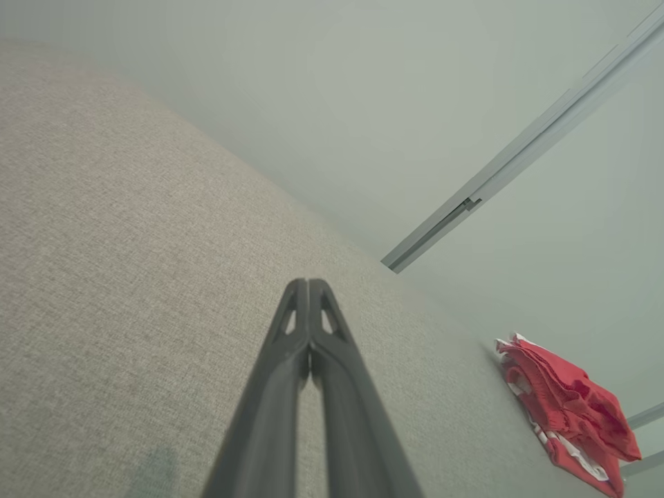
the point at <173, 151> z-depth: 32.7cm
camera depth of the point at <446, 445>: 28.8cm
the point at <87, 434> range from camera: 13.8cm
